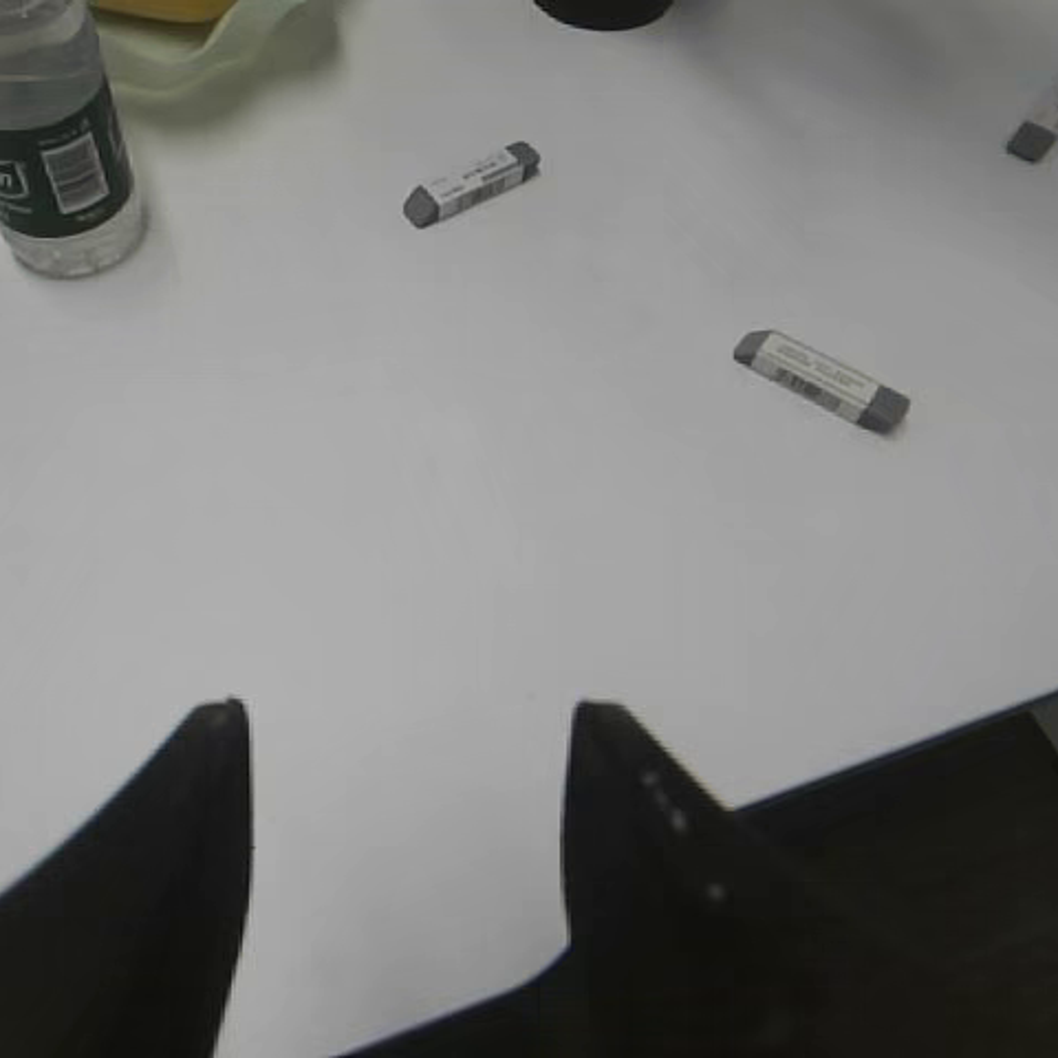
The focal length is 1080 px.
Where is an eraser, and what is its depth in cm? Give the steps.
Position in the image: (781, 358)
Edge pixels: (741, 339), (902, 420)
Apparent size = √((902 − 741)² + (420 − 339)²) = 180 px
Real size ≈ 6.6 cm
Depth = focal length × real size ÷ apparent size = 1080 × 6.6 ÷ 180 = 39.6 cm
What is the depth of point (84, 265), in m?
0.45
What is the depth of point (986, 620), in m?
0.37
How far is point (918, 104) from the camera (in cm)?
51.1
